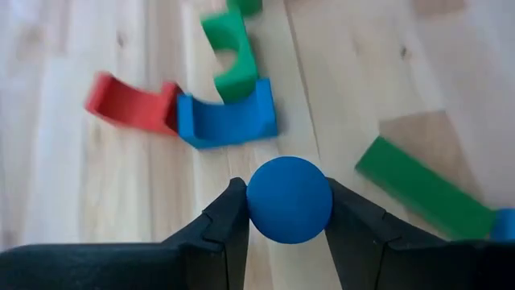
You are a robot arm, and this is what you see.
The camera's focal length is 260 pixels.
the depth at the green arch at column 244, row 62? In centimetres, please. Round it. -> About 17 cm
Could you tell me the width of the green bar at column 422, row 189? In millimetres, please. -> About 25 mm
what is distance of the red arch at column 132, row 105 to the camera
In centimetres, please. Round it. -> About 19 cm
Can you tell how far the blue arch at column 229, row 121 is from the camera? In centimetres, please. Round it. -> About 18 cm
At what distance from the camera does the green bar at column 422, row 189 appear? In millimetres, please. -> About 148 mm
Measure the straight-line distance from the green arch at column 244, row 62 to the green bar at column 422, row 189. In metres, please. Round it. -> About 0.13 m
